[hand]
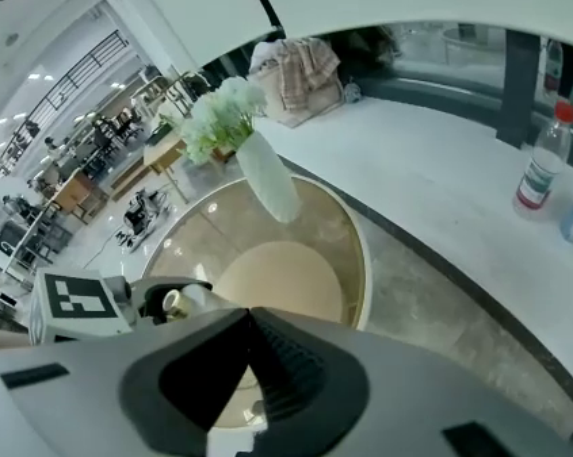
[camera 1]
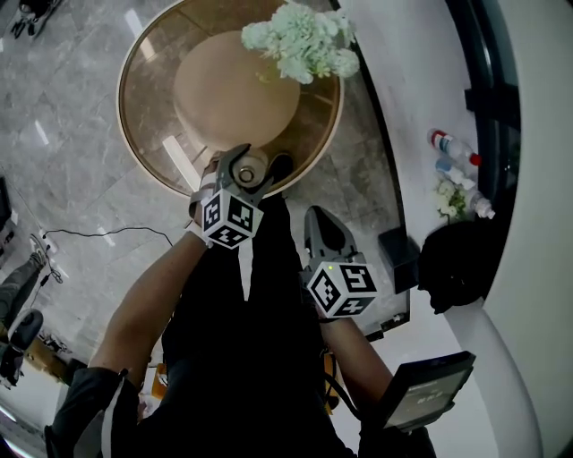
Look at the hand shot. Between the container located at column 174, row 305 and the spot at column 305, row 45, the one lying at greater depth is the spot at column 305, row 45.
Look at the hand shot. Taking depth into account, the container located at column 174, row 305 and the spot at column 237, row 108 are 25 cm apart.
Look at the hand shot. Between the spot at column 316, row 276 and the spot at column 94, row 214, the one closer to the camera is the spot at column 316, row 276.
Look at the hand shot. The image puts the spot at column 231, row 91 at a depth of 24 cm.
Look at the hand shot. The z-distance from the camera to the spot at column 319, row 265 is 65 cm.
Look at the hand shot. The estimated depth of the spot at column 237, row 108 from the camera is 24 cm.
